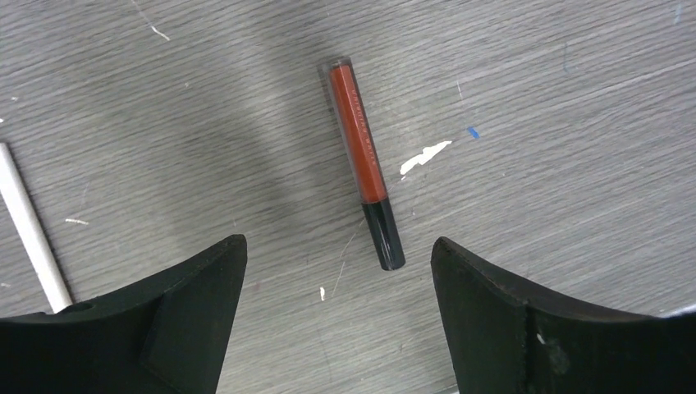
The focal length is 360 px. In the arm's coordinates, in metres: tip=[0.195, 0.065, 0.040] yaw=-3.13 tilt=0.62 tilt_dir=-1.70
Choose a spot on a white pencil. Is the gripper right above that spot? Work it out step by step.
White pencil: at (47, 275)
Where the gripper would land: (331, 220)
Gap right in the picture: about -0.136 m
Gap up in the picture: about -0.021 m
Picture right, in the arm's axes = (cos(yaw), sin(yaw)) = (cos(-3.13), sin(-3.13)) = (-1.000, -0.012)
Picture up, in the arm's axes = (-sin(yaw), cos(yaw)) = (0.012, -1.000)
Move = gap right * picture right + gap up * picture up = -0.136 * (-1.000, -0.012) + (-0.021) * (0.012, -1.000) = (0.136, 0.023) m
Goal = tip + move = (0.195, 0.065) + (0.136, 0.023) = (0.331, 0.088) m
Distance to move = sqrt(0.136^2 + 0.023^2) = 0.138 m
Lined up (within 0.02 m)? 0.138 >= 0.02, so no
